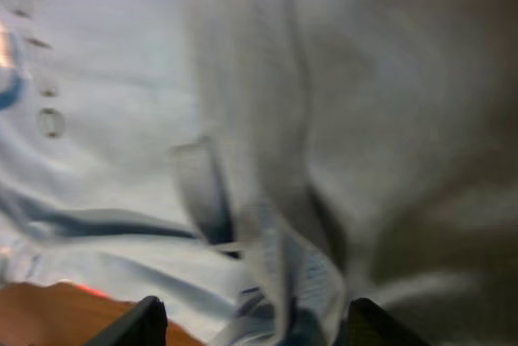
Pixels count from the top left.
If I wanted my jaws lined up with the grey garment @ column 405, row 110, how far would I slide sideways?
right by 4.2 cm
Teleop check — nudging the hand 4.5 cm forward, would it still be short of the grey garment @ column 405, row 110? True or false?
false
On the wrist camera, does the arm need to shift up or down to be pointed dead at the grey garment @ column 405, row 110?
up
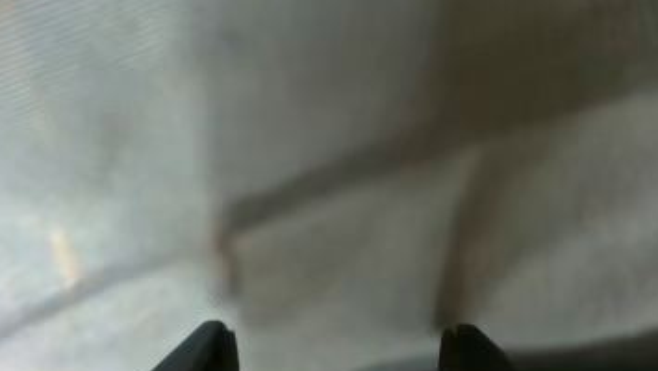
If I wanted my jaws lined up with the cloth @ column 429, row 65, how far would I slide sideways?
right by 1.3 cm
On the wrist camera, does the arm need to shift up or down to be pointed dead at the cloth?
up
